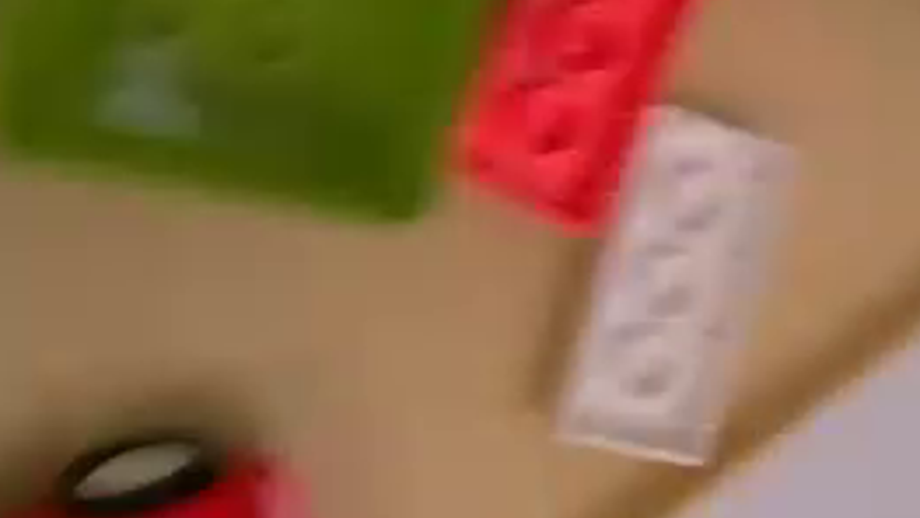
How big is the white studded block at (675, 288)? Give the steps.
Actual size ≈ 6.7 cm
Endpoints: (630, 453), (722, 123)
Size in the image = √((722 − 630)² + (453 − 123)²) = 343 px
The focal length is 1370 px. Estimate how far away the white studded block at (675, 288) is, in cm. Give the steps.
Distance from the camera = focal length × actual size / size in the image = 1370 × 6.7 / 343 = 26.8 cm
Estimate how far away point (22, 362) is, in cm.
22.5
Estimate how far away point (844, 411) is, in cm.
30.3
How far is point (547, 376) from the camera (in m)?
0.268
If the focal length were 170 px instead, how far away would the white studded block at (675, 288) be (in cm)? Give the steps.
Distance from the camera = focal length × actual size / size in the image = 170 × 6.7 / 343 = 3.3 cm
